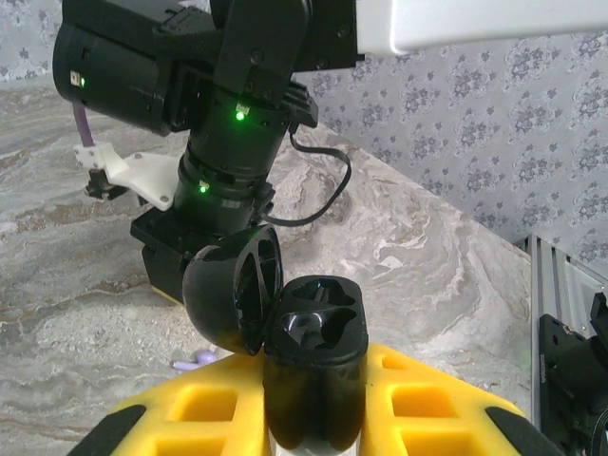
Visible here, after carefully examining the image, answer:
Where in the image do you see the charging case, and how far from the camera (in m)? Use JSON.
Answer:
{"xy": [318, 322], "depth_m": 0.079}

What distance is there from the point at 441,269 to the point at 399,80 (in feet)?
1.161

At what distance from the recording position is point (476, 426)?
0.187ft

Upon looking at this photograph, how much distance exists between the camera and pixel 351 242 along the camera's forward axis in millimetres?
477

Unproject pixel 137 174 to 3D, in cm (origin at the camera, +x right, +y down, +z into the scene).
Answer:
(-12.5, -3.9, 27.0)

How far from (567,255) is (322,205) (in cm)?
48.7

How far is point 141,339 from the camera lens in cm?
29.7

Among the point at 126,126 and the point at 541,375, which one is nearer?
the point at 541,375

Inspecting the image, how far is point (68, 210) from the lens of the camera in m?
0.356

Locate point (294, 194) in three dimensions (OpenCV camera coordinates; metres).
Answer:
(-0.018, -0.046, 0.503)

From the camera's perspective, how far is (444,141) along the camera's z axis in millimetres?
675

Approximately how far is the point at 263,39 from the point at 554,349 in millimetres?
501

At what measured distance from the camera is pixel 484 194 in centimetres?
68.8

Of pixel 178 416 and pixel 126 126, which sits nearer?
pixel 178 416

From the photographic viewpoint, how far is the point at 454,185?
0.705 m

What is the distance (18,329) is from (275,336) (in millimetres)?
292

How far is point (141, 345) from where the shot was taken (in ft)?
0.966

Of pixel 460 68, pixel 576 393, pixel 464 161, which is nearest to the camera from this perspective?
pixel 576 393
